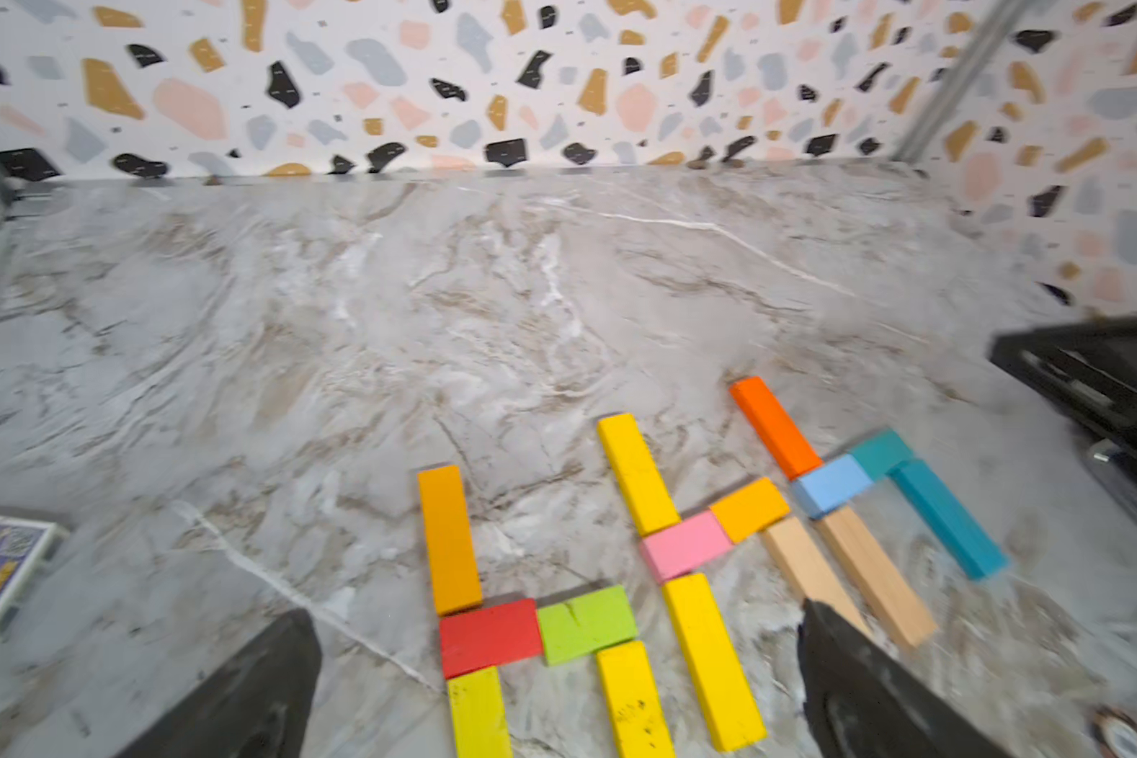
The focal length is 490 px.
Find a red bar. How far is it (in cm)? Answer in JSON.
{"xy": [485, 637], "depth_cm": 29.4}
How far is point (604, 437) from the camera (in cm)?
38.8
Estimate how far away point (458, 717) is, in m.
0.27
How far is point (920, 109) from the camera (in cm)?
76.2
